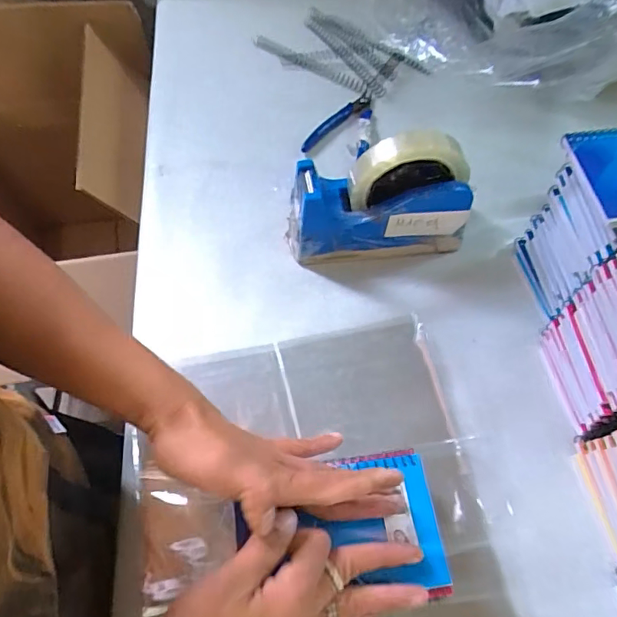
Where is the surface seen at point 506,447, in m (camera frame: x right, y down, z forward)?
(0.159, 0.111, 0.403)

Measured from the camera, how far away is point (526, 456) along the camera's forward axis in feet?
1.31

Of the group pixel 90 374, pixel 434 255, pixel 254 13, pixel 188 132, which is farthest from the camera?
pixel 254 13

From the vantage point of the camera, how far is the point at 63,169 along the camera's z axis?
0.81 m

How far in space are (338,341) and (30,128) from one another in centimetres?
62.0

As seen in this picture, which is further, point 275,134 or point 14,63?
point 14,63

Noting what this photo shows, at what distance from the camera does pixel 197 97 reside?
598 millimetres

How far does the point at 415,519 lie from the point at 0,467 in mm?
248

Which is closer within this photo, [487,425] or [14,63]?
[487,425]

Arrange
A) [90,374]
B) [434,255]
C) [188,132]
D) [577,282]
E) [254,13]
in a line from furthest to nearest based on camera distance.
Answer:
[254,13] → [188,132] → [434,255] → [577,282] → [90,374]

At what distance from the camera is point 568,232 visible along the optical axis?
0.42m

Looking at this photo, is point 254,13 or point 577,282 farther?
point 254,13

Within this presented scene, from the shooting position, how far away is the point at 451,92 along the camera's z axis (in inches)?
23.12

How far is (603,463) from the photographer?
1.252ft

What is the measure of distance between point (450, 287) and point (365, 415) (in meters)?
0.15

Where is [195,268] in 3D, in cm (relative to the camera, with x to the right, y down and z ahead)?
(-10.9, -3.9, 48.4)

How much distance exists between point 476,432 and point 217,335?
235 millimetres

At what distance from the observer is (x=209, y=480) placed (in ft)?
0.88

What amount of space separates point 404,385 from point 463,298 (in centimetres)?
10.2

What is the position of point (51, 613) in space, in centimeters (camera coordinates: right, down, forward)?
(-13.8, 16.3, 27.0)

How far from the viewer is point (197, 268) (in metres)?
0.48

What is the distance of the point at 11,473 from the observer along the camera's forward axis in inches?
10.54

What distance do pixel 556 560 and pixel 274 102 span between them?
52.9cm
